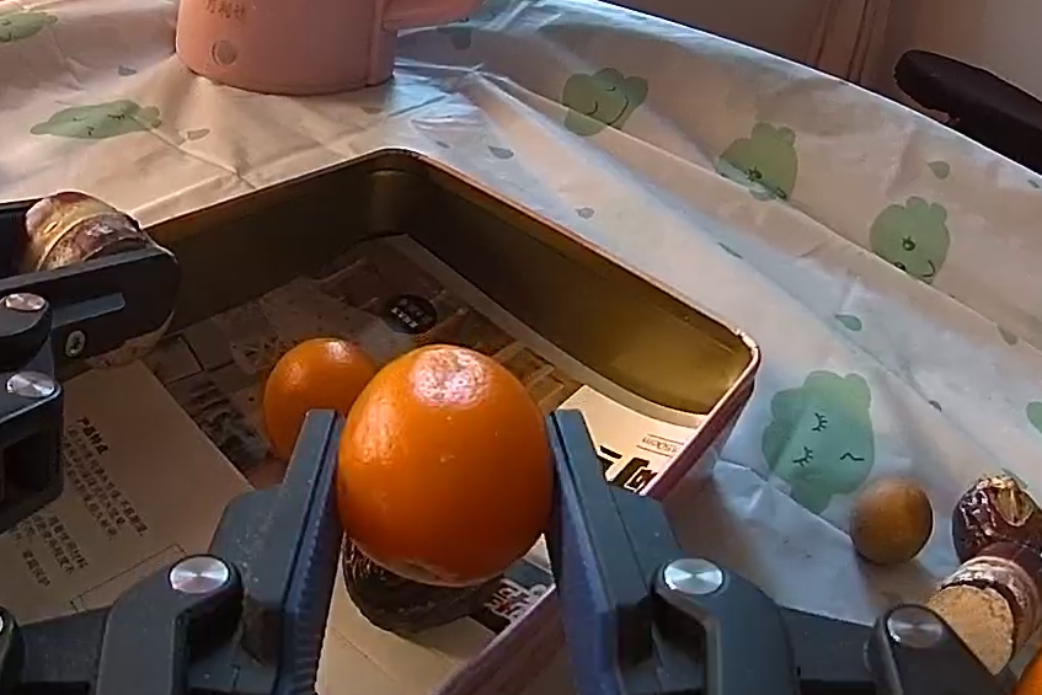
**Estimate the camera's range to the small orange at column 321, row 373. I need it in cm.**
That's 18.6 cm.

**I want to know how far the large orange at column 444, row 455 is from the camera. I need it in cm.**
Approximately 9.9 cm.

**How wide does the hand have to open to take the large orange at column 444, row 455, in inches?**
About 1.2 in.

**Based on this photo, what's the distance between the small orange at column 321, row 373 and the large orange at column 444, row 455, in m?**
Around 0.093 m.

